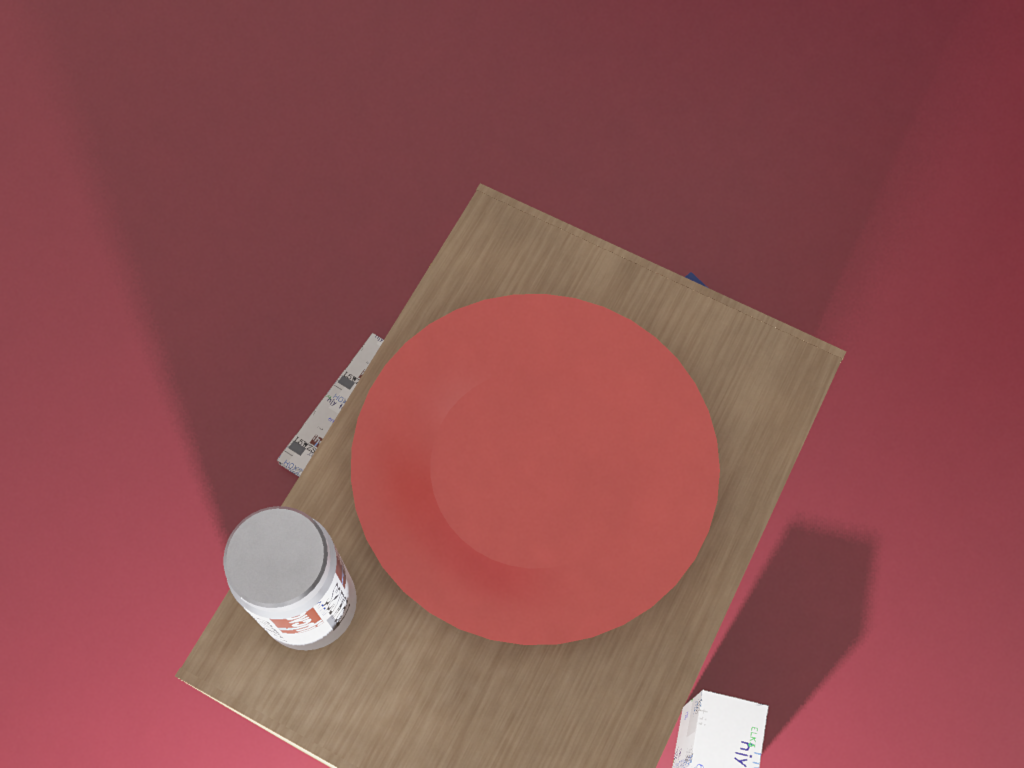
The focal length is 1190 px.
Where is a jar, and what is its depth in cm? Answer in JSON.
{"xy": [290, 577], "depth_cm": 65.1}
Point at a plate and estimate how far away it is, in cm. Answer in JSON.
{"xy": [535, 469], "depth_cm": 80.7}
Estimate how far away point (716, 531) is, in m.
0.796
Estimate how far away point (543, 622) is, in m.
0.757
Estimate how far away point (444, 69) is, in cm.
155.7
